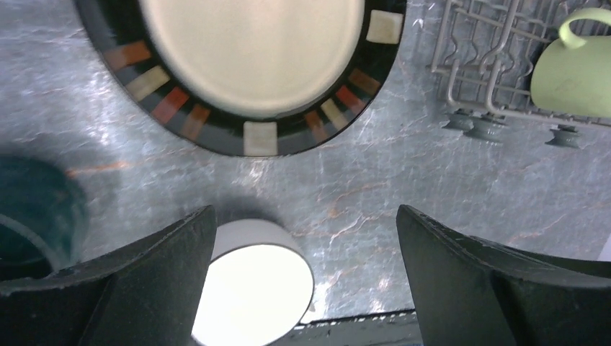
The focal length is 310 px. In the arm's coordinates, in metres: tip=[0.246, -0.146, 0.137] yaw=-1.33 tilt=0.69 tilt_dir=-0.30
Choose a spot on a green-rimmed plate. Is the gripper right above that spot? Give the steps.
Green-rimmed plate: pixel (234, 132)
Where the gripper would land: (255, 161)
Offset right in the picture ≈ -0.014 m
Offset up in the picture ≈ 0.022 m
Picture right, in the arm's axes = (cos(yaw), sin(yaw)) = (cos(-1.33), sin(-1.33)) = (0.238, -0.971)
Picture up, in the arm's axes = (-sin(yaw), cos(yaw)) = (0.971, 0.238)
Move = offset right * picture right + offset up * picture up = -0.014 * (0.238, -0.971) + 0.022 * (0.971, 0.238) = (0.018, 0.019) m
Target = tip + move = (0.246, -0.146) + (0.018, 0.019) = (0.264, -0.127) m
Length of the move = sqrt(0.018^2 + 0.019^2) = 0.026 m
Lined up (within 0.02 m)? 0.026 >= 0.02, so no
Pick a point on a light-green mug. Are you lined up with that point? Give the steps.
Light-green mug: pixel (571, 75)
Where the gripper would land: (255, 161)
Offset right in the picture ≈ 0.324 m
Offset up in the picture ≈ 0.062 m
Picture right, in the arm's axes = (cos(yaw), sin(yaw)) = (cos(-1.33), sin(-1.33)) = (0.238, -0.971)
Picture up, in the arm's axes = (-sin(yaw), cos(yaw)) = (0.971, 0.238)
Move = offset right * picture right + offset up * picture up = 0.324 * (0.238, -0.971) + 0.062 * (0.971, 0.238) = (0.137, -0.300) m
Target = tip + move = (0.246, -0.146) + (0.137, -0.300) = (0.383, -0.446) m
Length of the move = sqrt(0.137^2 + (-0.300)^2) = 0.330 m
Lined up (within 0.02 m)? 0.330 >= 0.02, so no
